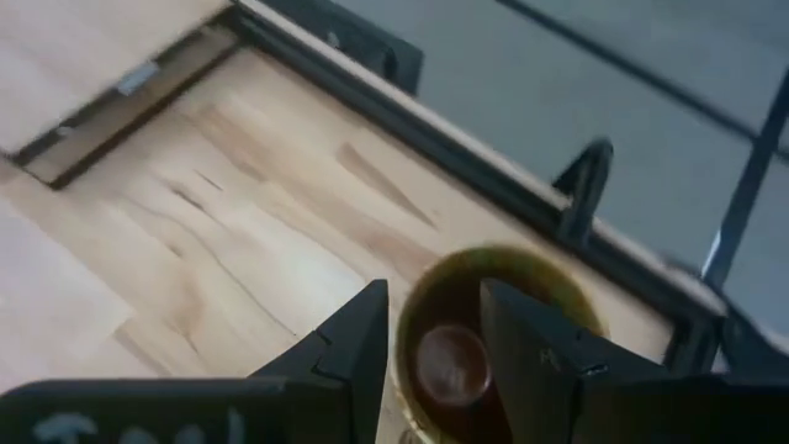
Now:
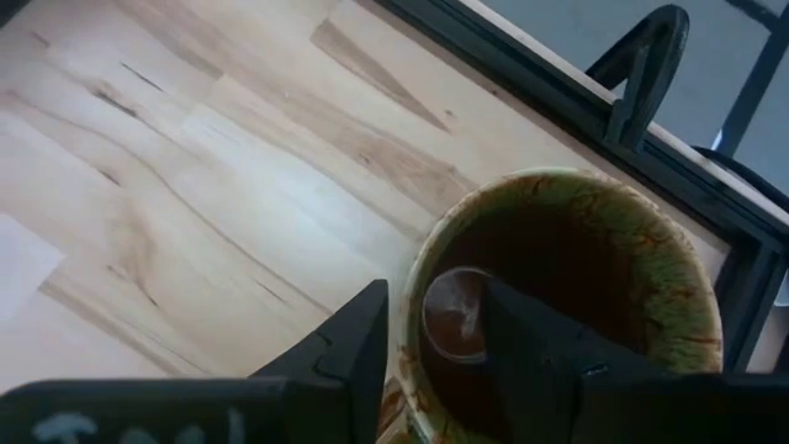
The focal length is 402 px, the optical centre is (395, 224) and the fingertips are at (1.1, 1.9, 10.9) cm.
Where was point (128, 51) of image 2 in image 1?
[202, 162]
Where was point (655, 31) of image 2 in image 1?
[591, 160]
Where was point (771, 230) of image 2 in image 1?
[701, 312]
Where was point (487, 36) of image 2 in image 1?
[464, 159]
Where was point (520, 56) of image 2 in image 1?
[490, 174]
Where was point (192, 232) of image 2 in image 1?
[232, 297]
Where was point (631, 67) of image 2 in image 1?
[576, 185]
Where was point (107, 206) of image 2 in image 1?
[170, 274]
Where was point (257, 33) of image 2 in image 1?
[294, 152]
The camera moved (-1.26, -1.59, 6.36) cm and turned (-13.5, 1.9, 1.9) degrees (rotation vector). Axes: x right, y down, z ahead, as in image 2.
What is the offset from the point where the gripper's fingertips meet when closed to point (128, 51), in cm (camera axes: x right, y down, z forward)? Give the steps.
Match in image 1: (202, 162)
Lens distortion: small
Without the rotation = (202, 162) rotated by (13.5, -1.9, -1.9) degrees = (168, 65)
Disparity in x = 168 - 128 = 40 px
Pixels from centre = 168 - 395 = -227 px
Depth = (focal length × move right - pixels from centre × move ahead) / disparity = (402 × (-1.26) - (-227) × 6.36) / 40 = (-506.52 - (-1443.72)) / 40 = 937.2 / 40 = 23.4 cm
Right of the camera ≈ -15.8 cm
Down from the camera ≈ -10.2 cm
From the fingertips = (right, down, depth) - fingertips = (-15.8, -10.2, 23.4) - (1.1, 1.9, 10.9) = (-16.9, -12.1, 12.5) cm
Is that point where the fingertips would close? no
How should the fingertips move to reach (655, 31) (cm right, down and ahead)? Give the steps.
Match in image 1: (591, 160)
Lens distortion: small
Without the rotation = (591, 160) rotated by (13.5, -1.9, -1.9) degrees = (584, 52)
Disparity in x = 584 - 655 = -71 px
Pixels from centre = 584 - 395 = 189 px
Depth = (focal length × move right - pixels from centre × move ahead) / disparity = (402 × (-1.26) - 189 × 6.36) / (-71) = (-506.52 - 1202.04) / (-71) = -1708.56 / (-71) = 24.1 cm
Right of the camera ≈ 15.8 cm
Down from the camera ≈ -11.7 cm
From the fingertips = (right, down, depth) - fingertips = (15.8, -11.7, 24.1) - (1.1, 1.9, 10.9) = (14.7, -13.6, 13.2) cm
Is that point where the fingertips would close? no
